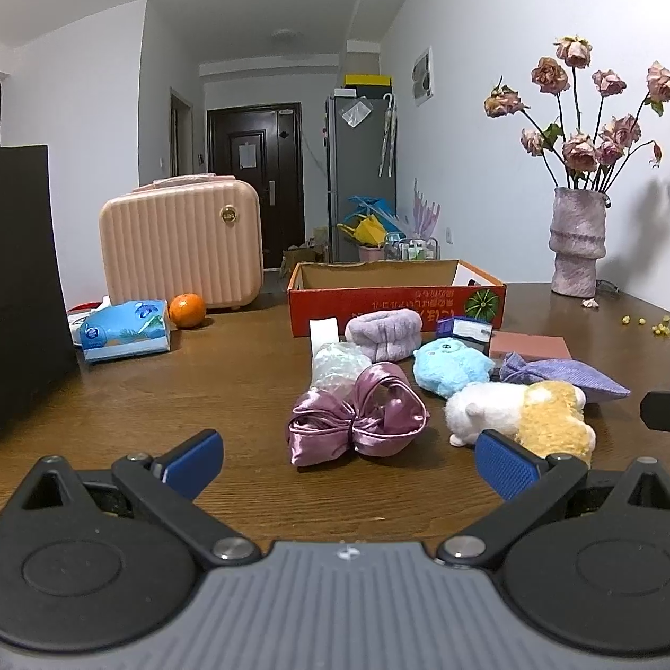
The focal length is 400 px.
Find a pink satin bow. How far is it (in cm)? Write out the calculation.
Location: (324, 426)
Opposite edges: (289, 446), (418, 395)
Span in pixels = sqrt((418 - 289)^2 + (446 - 395)^2) = 139 px
Physical span ≈ 10.4 cm
Distance = focal length * physical span / span in pixels = 400 * 10.4 / 139 = 29.9 cm
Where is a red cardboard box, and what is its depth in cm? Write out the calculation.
Location: (433, 288)
Opposite edges: (288, 300), (505, 293)
Span in pixels = sqrt((505 - 288)^2 + (300 - 293)^2) = 217 px
Physical span ≈ 32.2 cm
Distance = focal length * physical span / span in pixels = 400 * 32.2 / 217 = 59.4 cm
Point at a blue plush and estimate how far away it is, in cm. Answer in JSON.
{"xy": [448, 364], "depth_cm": 39.6}
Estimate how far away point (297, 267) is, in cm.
71.4
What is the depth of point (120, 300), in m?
0.648
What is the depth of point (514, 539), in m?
0.061
